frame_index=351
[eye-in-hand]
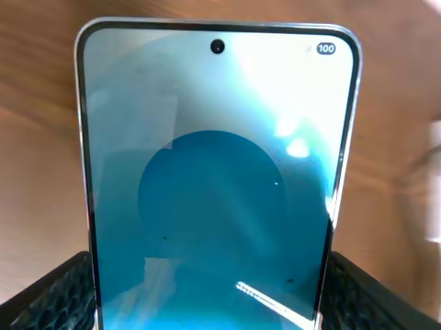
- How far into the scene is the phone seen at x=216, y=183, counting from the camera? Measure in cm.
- Looks like 8.1 cm.
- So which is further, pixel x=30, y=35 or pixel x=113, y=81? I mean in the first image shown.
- That would be pixel x=30, y=35.
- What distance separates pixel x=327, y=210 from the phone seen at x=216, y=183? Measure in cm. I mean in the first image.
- I'd say 3.2 cm.
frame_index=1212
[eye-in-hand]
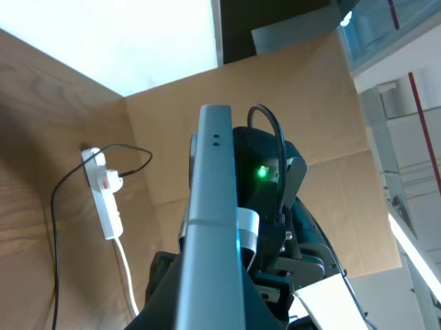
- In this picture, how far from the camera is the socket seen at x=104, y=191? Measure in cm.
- I'd estimate 63.4 cm.
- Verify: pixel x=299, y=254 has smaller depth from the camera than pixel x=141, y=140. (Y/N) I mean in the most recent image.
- Y.
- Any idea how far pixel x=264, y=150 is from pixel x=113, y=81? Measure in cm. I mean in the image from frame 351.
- Straight line: 4.2 cm.
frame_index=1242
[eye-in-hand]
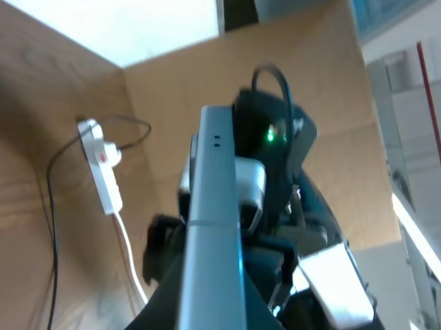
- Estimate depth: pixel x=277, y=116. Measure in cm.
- That's 22.0 cm.
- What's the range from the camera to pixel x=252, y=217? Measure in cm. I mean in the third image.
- It's roughly 15.4 cm from the lens.
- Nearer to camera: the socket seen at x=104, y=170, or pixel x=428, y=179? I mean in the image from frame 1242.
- The socket seen at x=104, y=170.
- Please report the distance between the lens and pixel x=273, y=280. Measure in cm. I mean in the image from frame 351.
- It's roughly 9.0 cm from the lens.
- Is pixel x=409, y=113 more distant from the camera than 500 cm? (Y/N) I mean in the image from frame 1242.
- N.
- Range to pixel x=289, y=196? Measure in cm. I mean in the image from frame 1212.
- 25.4 cm or so.
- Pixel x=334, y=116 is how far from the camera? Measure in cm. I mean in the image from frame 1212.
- The depth is 102.2 cm.
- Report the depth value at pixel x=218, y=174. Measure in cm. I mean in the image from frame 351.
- Roughly 8.1 cm from the viewpoint.
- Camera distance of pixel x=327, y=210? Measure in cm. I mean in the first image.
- Depth: 8.5 cm.
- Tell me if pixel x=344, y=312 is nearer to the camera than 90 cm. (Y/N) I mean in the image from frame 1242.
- Y.
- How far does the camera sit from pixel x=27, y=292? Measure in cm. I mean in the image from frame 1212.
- Roughly 38.6 cm.
